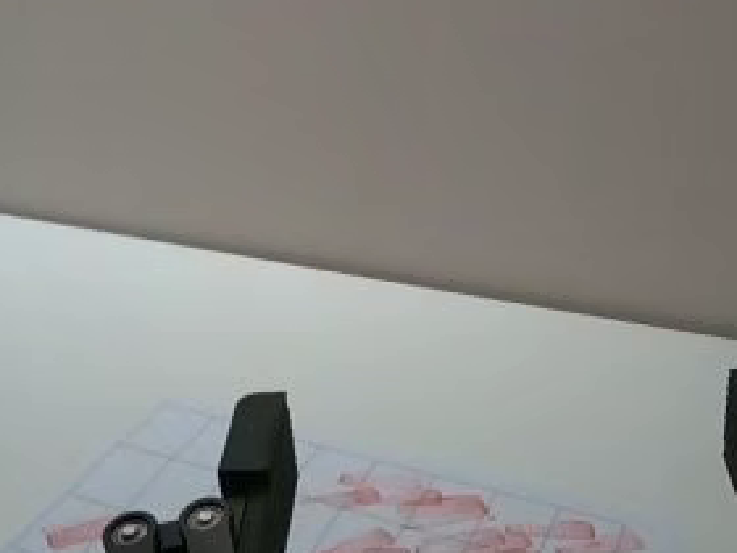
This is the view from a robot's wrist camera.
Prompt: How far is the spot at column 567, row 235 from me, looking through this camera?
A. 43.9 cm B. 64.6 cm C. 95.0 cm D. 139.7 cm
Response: B. 64.6 cm

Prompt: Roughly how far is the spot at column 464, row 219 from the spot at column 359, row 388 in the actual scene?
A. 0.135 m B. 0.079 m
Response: A. 0.135 m

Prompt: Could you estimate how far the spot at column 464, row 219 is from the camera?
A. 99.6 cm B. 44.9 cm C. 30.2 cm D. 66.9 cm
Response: D. 66.9 cm

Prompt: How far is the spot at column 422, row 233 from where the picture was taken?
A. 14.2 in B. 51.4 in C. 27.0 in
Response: C. 27.0 in

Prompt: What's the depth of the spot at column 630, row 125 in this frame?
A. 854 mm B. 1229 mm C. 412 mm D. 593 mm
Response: D. 593 mm

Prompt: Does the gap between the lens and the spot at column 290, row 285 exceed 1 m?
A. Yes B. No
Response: B. No

